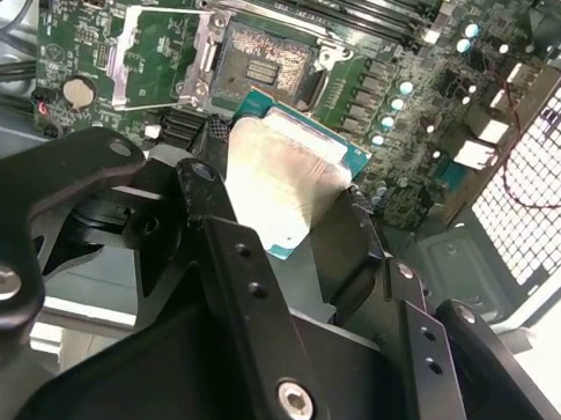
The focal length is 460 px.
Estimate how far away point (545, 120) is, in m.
0.269
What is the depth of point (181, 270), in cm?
9.4
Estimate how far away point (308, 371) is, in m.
0.067
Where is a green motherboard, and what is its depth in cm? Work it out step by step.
Pixel: (383, 30)
Endpoints: (37, 77), (531, 77)
Size in pixels = 531 - 37 = 494 px
Physical size ≈ 31.8 cm
Depth = focal length · physical size / size in pixels = 460 · 31.8 / 494 = 29.6 cm
